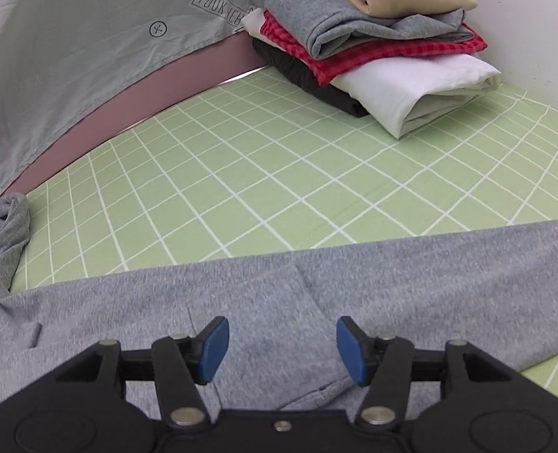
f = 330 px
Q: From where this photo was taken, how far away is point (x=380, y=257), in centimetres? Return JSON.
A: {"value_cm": 21.4}
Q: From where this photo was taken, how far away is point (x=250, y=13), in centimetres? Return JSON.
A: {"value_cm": 45.3}
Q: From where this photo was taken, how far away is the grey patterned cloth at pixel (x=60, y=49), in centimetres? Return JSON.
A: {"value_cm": 33.6}
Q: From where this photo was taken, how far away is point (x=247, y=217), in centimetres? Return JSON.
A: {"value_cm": 26.5}
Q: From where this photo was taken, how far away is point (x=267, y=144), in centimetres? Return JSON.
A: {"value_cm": 33.8}
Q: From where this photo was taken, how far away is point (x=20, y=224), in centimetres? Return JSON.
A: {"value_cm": 29.3}
